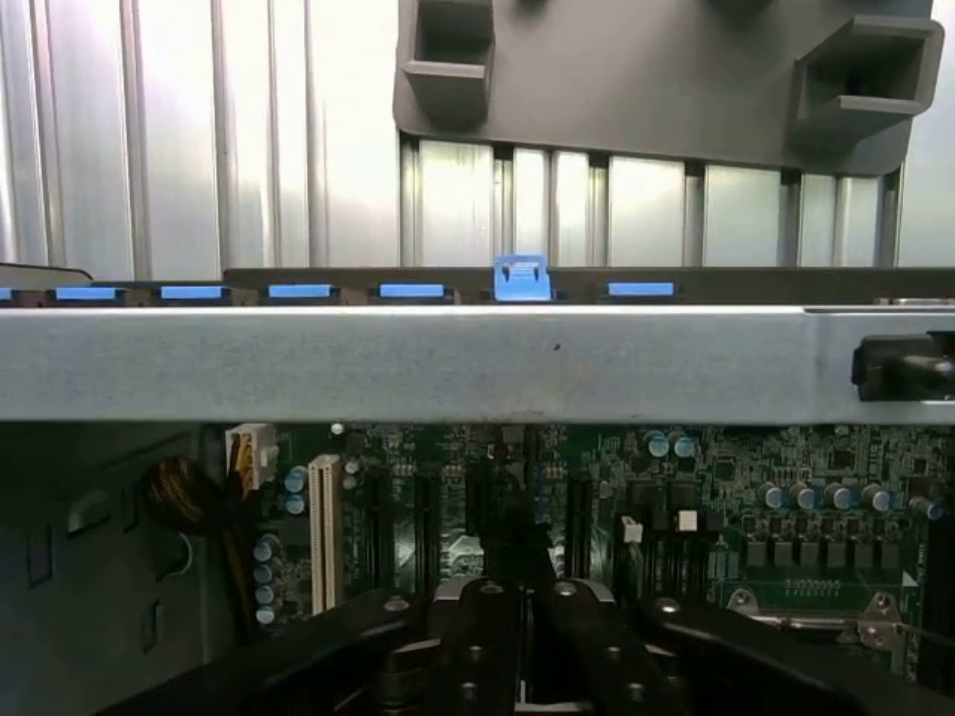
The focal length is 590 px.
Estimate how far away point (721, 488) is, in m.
0.23
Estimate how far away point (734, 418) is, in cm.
8.3
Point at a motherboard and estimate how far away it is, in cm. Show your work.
Position in the image: (794, 528)
Edge pixels: (258, 538), (925, 551)
Size in pixels = sqrt((925 - 258)^2 + (551 - 538)^2) = 667 px
Physical size ≈ 27.0 cm
Distance from the camera = focal length * physical size / size in pixels = 590 * 27.0 / 667 = 23.9 cm
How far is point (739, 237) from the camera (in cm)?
24.2
